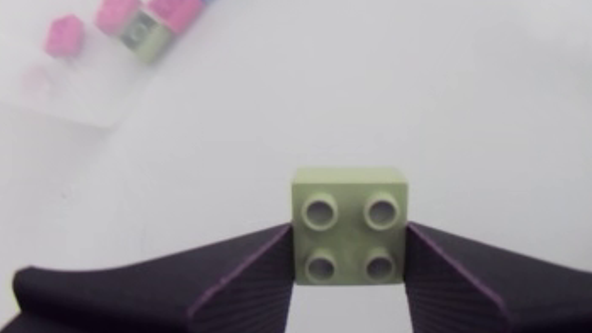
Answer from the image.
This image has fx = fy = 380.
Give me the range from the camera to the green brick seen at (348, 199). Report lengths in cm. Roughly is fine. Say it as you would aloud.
nine centimetres
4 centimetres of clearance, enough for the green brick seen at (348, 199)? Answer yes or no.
yes
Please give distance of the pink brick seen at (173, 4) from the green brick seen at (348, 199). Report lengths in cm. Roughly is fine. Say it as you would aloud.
twenty-two centimetres
